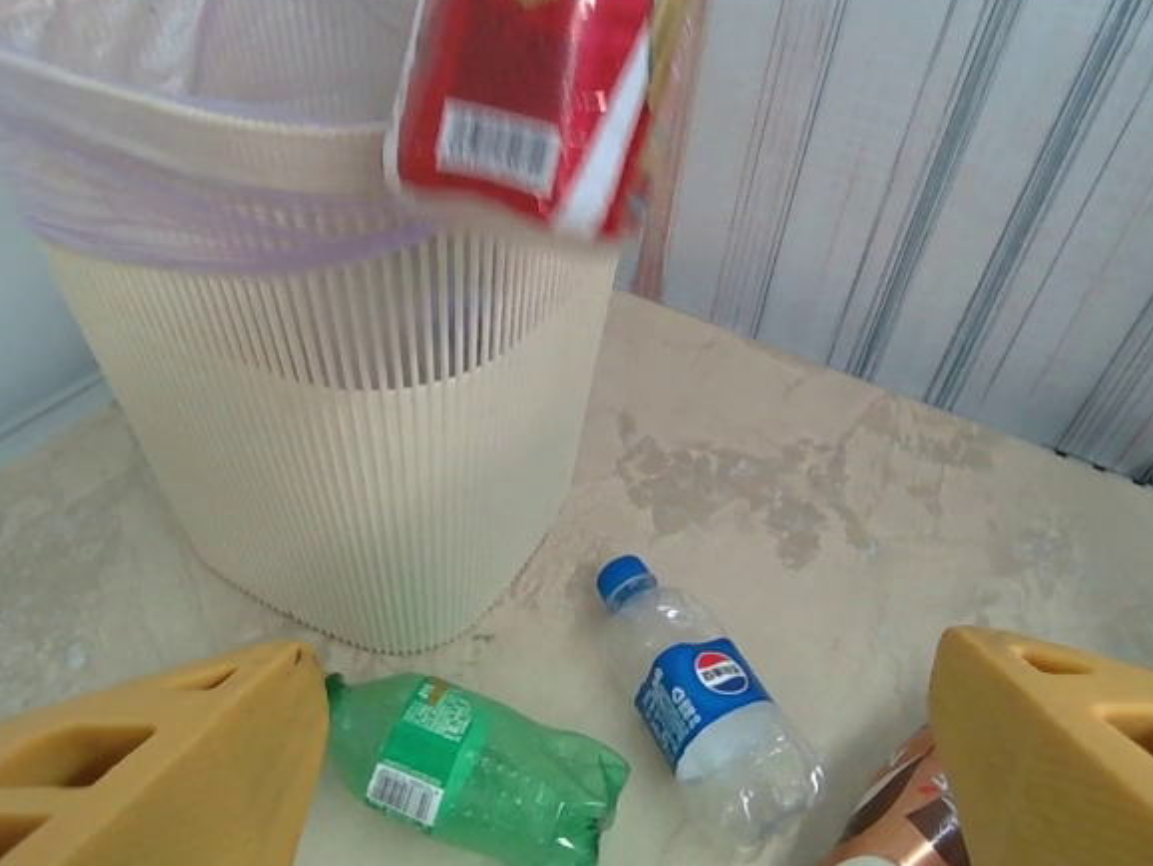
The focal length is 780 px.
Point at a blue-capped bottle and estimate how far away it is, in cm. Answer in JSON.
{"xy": [749, 775], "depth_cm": 33.9}
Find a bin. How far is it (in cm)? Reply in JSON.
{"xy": [350, 378], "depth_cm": 27.9}
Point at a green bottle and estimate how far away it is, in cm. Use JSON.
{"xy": [517, 791], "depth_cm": 32.0}
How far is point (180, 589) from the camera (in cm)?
43.3
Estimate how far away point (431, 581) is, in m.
0.38
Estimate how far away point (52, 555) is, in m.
0.44
